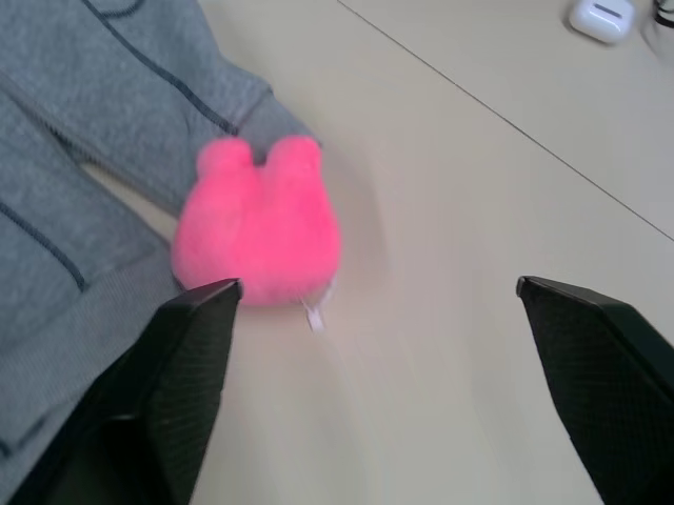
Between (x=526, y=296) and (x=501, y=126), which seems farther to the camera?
(x=501, y=126)

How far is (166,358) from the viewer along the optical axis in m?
0.063

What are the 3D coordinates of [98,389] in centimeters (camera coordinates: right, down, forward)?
(-3.4, 2.0, 5.9)

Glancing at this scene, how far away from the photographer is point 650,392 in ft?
0.195

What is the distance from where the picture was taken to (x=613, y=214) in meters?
0.311

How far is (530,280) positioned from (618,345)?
1.25 inches

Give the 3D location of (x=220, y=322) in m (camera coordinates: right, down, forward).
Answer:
(-0.023, 0.015, 0.086)

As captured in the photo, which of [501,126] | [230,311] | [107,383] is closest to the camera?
[107,383]

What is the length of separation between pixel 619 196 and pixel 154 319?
357 millimetres

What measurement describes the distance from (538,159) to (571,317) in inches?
10.78

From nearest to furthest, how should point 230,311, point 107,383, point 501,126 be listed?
point 107,383 → point 230,311 → point 501,126

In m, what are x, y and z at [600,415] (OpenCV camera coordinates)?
(0.046, 0.028, 0.070)

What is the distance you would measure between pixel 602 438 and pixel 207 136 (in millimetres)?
215

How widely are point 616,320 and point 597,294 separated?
0.012 meters

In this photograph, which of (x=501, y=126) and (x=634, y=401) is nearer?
(x=634, y=401)

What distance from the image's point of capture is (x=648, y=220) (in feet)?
1.029

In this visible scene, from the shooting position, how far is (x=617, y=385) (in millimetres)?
66

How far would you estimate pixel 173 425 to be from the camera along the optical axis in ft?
0.206

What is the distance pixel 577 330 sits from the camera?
0.254 feet

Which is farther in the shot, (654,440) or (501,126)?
(501,126)

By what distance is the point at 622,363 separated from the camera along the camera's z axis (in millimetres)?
64

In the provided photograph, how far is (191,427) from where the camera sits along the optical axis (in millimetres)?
68
